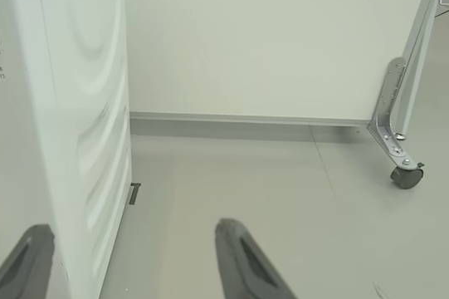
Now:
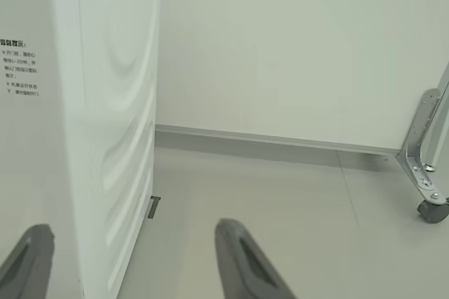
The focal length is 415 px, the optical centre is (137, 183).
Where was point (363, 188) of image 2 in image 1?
[337, 160]
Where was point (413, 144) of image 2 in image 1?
[383, 114]
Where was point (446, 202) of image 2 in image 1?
[417, 167]
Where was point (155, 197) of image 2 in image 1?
[135, 183]
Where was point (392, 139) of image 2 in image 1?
[363, 110]
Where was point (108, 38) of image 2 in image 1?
[72, 20]
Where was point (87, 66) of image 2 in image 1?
[52, 46]
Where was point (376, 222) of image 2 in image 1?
[352, 191]
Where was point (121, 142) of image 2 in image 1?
[95, 126]
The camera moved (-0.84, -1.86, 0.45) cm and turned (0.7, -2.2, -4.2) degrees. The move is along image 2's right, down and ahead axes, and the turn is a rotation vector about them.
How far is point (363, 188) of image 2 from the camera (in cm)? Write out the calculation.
In image 1: (337, 160)
Lens distortion: small
Corrected for the turn = (337, 160) rotated by (-0.7, 2.2, 4.2) degrees = (358, 180)
Parallax in y = 180 - 188 = -8 px, too small to triangulate
Depth by eye ≈ 98.3 cm
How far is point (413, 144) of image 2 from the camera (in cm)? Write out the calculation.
In image 1: (383, 114)
Lens distortion: small
Corrected for the turn = (383, 114) rotated by (-0.7, 2.2, 4.2) degrees = (409, 137)
Parallax in y = 137 - 144 = -7 px, too small to triangulate
Depth by eye ≈ 96.4 cm
